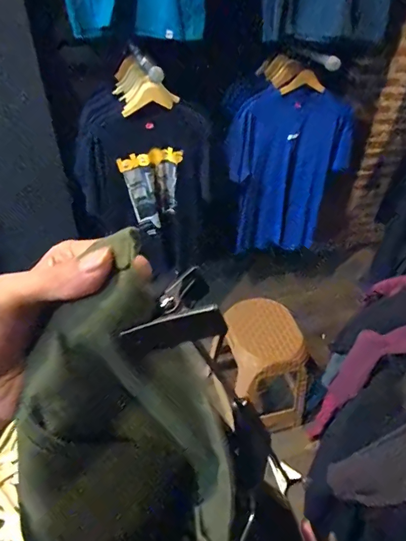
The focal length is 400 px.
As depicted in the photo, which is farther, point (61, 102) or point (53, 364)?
point (61, 102)

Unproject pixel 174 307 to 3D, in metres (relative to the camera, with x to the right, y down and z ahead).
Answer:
(-0.013, 0.017, 0.184)

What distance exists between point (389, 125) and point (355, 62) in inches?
26.82

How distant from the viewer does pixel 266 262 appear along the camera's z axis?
2.086m

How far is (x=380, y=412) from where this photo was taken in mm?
822

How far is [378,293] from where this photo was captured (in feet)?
3.344

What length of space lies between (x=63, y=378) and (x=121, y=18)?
138.2 cm

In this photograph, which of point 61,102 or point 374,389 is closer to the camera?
point 374,389

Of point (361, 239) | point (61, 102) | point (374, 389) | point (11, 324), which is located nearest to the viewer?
point (11, 324)

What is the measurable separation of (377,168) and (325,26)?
1047 mm

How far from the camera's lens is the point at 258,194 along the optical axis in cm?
178.9

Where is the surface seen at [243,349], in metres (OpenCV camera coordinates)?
(0.140, 0.276, 1.374)

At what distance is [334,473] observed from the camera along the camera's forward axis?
886 mm

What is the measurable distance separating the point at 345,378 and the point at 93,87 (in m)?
1.274

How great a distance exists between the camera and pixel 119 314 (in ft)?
0.595

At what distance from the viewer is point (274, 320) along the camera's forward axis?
1485 mm

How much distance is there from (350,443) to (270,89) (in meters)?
1.232

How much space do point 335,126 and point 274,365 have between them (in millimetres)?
1039

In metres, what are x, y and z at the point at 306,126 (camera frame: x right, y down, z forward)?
(0.429, -0.597, 1.640)

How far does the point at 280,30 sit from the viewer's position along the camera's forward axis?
1.350 m

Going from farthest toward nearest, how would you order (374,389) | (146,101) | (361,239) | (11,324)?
(361,239)
(146,101)
(374,389)
(11,324)

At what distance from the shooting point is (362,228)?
2403mm

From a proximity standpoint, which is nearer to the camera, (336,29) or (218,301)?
(336,29)
